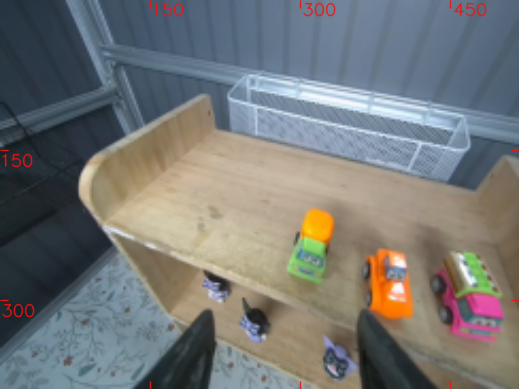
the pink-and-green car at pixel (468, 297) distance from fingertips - 14.2 centimeters
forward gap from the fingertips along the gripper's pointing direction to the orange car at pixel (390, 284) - 5.4 centimeters
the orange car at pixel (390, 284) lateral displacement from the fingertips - 7.7 centimeters to the right
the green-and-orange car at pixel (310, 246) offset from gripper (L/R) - 2.0 centimeters to the right
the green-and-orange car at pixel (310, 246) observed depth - 17.5 centimeters
